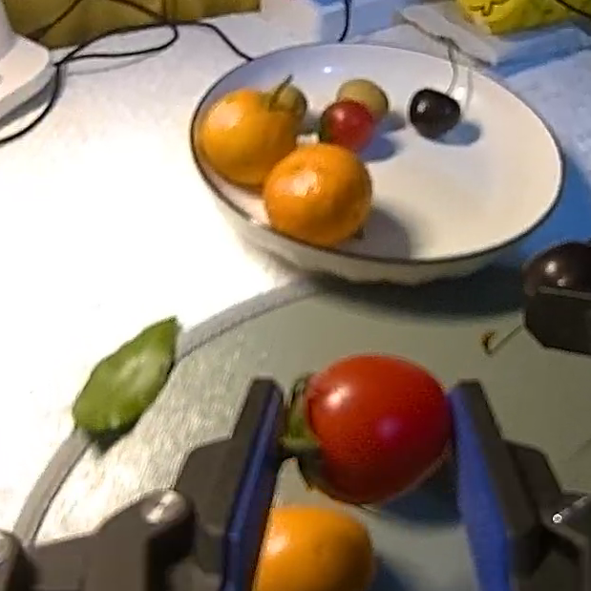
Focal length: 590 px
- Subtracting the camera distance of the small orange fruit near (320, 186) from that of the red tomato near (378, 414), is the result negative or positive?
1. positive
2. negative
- 2.
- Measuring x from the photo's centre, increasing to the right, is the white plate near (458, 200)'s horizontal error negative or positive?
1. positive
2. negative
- 1.
